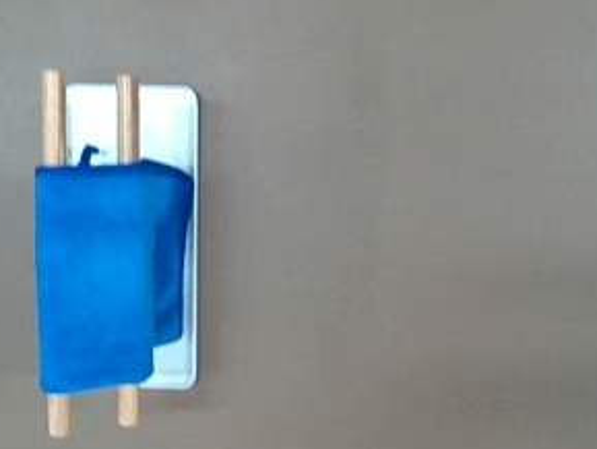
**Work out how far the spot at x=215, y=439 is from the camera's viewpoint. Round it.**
66 cm.

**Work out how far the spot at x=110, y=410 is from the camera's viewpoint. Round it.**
66 cm.

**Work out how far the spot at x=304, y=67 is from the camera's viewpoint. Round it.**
64 cm.

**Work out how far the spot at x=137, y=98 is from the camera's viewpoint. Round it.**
54 cm.

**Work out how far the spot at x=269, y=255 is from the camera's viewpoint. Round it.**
65 cm.

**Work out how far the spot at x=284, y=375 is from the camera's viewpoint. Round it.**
65 cm.

